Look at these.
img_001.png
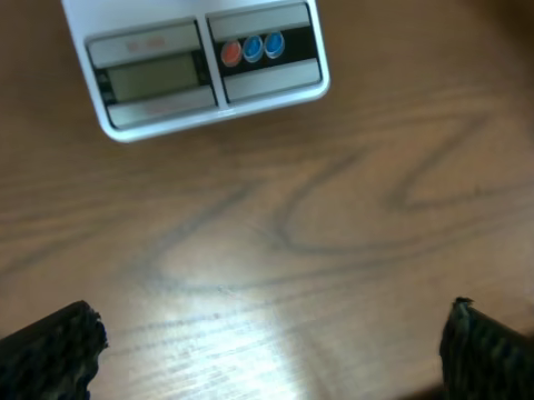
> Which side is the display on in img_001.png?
left
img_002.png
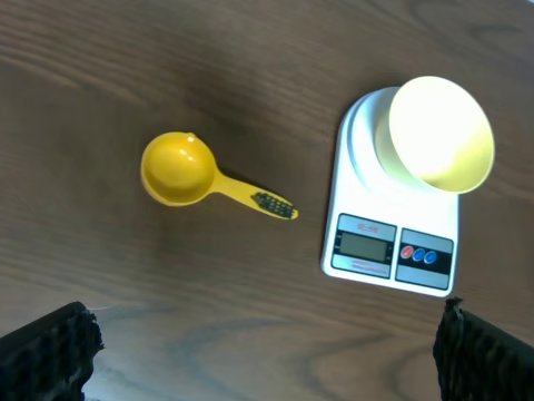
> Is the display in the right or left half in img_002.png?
right
